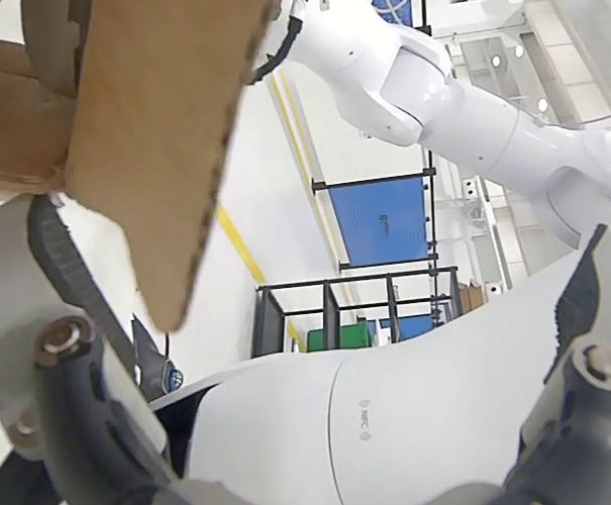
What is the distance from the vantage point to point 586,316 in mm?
95

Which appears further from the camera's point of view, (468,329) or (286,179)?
(286,179)

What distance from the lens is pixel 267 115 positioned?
3.147 meters

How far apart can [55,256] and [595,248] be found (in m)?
0.116

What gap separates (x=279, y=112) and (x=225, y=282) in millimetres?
1635

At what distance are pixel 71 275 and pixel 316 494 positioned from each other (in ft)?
1.510

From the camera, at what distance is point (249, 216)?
266.0 centimetres

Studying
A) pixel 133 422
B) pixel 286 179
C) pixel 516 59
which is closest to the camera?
pixel 133 422

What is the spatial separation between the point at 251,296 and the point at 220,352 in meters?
0.498

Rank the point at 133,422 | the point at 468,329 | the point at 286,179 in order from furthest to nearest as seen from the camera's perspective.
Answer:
the point at 286,179, the point at 468,329, the point at 133,422

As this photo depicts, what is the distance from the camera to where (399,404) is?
48.7cm

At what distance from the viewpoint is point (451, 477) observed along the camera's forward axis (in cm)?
44.0

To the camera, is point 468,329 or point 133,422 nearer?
point 133,422

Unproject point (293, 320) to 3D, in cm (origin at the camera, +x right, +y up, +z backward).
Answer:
(-7.1, -41.3, -302.9)

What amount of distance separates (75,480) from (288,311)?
2.871 meters

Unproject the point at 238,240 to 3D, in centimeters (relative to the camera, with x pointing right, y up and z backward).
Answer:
(-33.4, 6.1, -248.1)

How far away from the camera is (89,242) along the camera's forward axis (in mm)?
415

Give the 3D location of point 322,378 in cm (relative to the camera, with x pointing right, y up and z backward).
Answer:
(2.0, -13.9, -55.2)

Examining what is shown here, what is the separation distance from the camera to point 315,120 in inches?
144.62

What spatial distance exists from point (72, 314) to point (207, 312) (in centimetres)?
202.1

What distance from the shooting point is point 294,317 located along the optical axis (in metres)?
3.015

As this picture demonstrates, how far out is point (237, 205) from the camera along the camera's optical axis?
2499 mm
